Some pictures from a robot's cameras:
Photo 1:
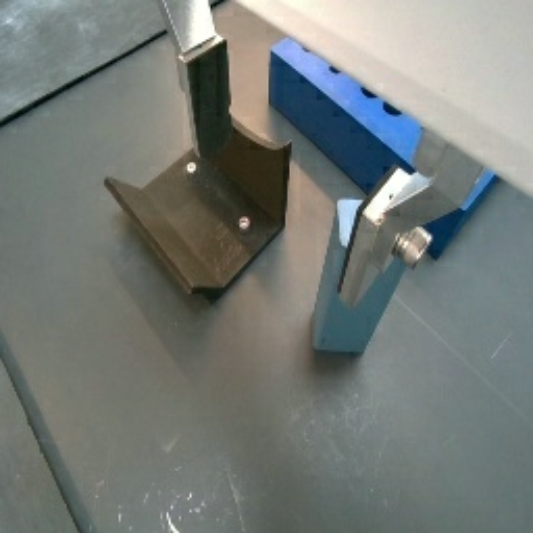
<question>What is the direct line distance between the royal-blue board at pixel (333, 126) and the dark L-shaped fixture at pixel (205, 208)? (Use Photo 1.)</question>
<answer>14.0 centimeters</answer>
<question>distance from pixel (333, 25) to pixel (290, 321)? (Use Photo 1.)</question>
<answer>20.5 centimeters</answer>
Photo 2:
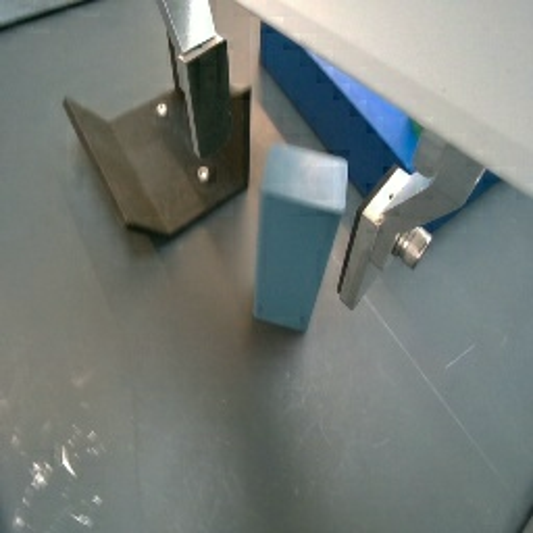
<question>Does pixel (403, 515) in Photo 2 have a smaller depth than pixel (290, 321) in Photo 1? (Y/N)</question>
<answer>Y</answer>
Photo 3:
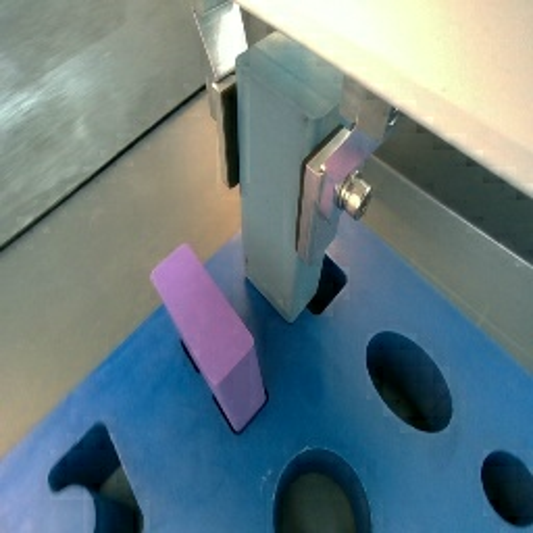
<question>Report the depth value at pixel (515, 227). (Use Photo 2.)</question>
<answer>28.2 centimeters</answer>
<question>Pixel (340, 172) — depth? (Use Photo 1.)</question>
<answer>33.6 centimeters</answer>
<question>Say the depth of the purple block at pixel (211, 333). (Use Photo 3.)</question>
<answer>13.2 centimeters</answer>
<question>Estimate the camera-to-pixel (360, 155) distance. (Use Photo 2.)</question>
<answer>27.1 centimeters</answer>
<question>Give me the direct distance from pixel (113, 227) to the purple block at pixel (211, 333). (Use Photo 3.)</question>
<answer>21.3 centimeters</answer>
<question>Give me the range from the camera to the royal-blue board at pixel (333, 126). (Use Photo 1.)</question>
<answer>31.9 centimeters</answer>
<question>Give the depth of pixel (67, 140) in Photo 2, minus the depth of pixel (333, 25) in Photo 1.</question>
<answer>22.5 centimeters</answer>
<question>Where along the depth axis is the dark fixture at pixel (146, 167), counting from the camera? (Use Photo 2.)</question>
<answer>28.0 centimeters</answer>
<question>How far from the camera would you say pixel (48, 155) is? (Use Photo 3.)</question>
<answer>31.6 centimeters</answer>
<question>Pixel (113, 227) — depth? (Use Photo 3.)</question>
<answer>30.3 centimeters</answer>
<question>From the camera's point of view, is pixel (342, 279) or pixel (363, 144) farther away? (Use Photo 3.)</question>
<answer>Pixel (342, 279)</answer>
